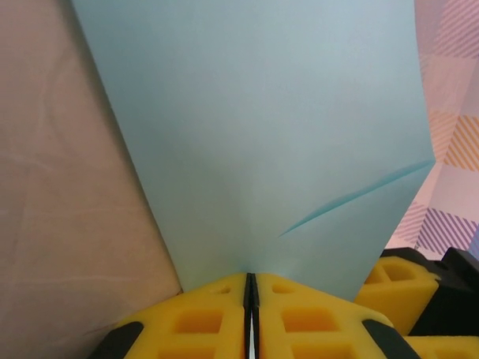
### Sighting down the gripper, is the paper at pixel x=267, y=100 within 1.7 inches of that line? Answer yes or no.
No.

